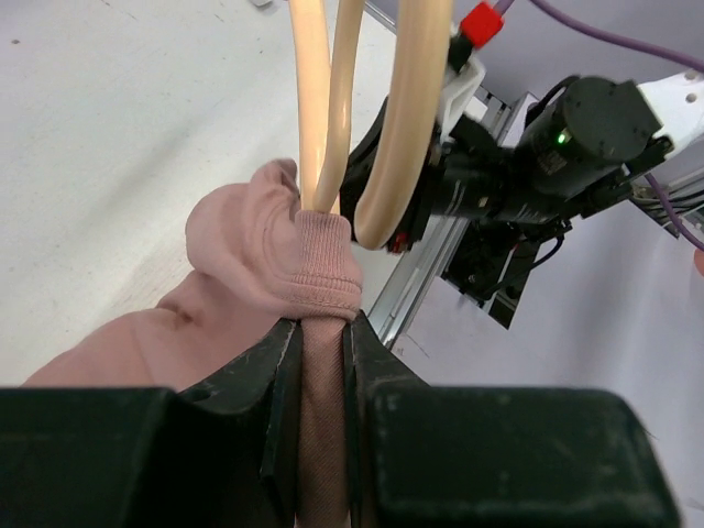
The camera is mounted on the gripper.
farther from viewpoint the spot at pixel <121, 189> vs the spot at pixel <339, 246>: spot at pixel <121, 189>
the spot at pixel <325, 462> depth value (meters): 0.107
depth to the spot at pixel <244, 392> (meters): 0.078
